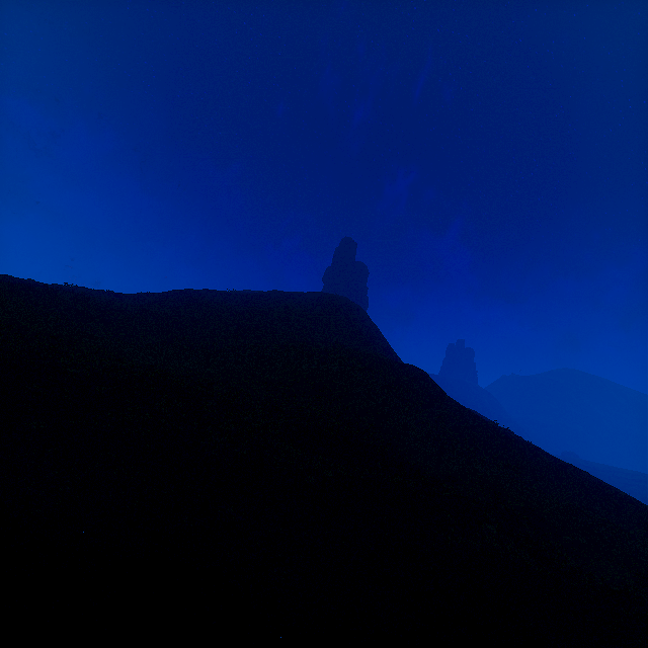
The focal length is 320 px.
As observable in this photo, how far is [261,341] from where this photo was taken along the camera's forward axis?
93.9 ft

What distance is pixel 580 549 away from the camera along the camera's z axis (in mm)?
15742

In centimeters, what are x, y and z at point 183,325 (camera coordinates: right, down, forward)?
(-1249, 14, 2886)

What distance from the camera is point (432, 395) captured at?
2769cm

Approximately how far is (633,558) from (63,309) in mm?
36861

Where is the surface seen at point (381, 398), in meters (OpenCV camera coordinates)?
(4.17, 5.42, 23.59)

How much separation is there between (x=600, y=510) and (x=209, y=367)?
2720 centimetres

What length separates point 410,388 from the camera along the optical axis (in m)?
26.7

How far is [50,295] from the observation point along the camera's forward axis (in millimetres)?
23578

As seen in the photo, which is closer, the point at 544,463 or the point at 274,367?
the point at 274,367

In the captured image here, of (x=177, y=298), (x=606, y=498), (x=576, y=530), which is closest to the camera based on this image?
(x=576, y=530)

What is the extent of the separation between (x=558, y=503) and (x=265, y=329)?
25486 millimetres

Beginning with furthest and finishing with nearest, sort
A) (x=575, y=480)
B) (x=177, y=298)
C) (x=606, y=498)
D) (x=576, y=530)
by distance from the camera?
(x=177, y=298) > (x=575, y=480) > (x=606, y=498) > (x=576, y=530)

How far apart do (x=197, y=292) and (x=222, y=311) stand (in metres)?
7.60

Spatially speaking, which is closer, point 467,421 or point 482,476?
point 482,476

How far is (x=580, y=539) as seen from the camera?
1667cm

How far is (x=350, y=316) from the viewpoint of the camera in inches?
1750

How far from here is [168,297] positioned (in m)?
37.6

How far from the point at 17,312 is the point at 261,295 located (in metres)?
28.7

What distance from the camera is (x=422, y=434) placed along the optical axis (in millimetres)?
24250

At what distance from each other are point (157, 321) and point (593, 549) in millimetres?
32572

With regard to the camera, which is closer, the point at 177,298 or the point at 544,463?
the point at 544,463

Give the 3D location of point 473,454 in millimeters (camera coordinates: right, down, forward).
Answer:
(10782, 9393, 23391)
